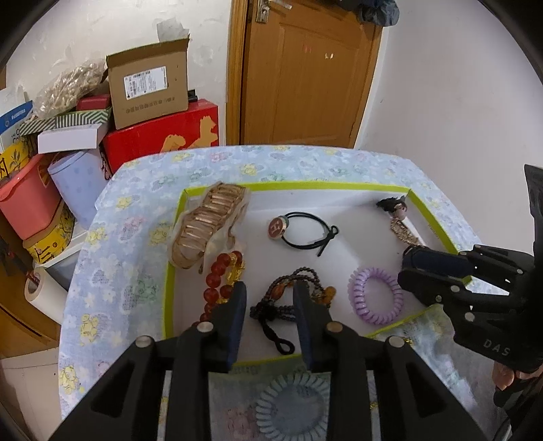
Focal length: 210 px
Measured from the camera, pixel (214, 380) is 0.11 meters away.
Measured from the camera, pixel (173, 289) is 0.13 meters away.
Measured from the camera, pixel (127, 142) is 0.49 meters away.
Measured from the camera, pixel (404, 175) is 0.33 meters away.
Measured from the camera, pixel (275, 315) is 0.14 meters away.
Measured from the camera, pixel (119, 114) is 0.43 meters away.
